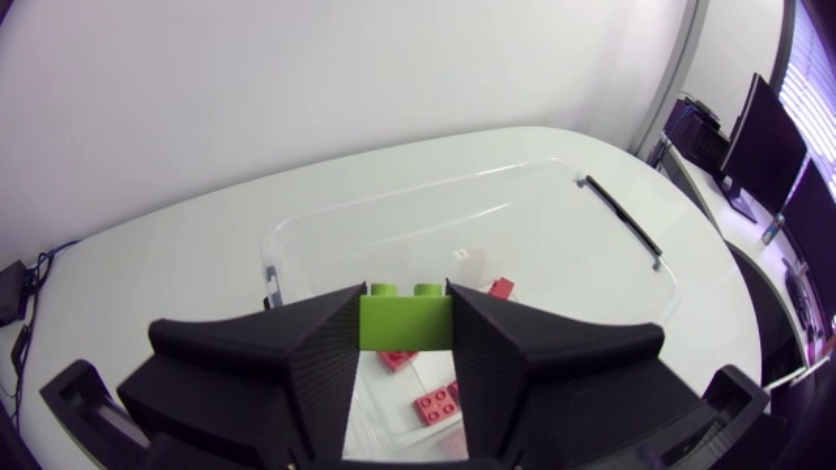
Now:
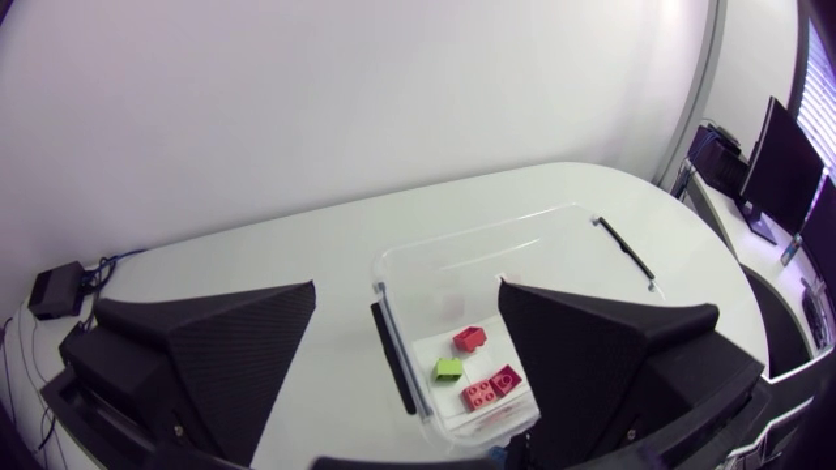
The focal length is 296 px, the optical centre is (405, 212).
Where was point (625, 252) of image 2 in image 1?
[623, 220]
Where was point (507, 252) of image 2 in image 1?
[466, 221]
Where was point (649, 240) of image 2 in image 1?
[631, 212]
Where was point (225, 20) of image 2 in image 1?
out of view
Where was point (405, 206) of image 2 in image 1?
[346, 174]
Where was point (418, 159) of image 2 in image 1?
[361, 119]
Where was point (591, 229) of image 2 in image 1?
[576, 190]
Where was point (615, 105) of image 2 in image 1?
[588, 68]
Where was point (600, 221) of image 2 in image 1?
[587, 180]
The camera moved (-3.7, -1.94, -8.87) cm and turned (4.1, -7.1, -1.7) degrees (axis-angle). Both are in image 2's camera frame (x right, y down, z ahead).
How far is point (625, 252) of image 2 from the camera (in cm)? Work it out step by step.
Match in image 1: (623, 220)
Lens distortion: too large to triangulate
Estimated depth: about 27.4 cm
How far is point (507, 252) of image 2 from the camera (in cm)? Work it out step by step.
Match in image 1: (466, 221)
Lens distortion: small
Without the rotation = (466, 221) rotated by (-4.1, 7.1, 1.7) degrees = (505, 245)
Parallax in y = 245 - 252 = -7 px, too small to triangulate
Estimated depth: about 32.8 cm
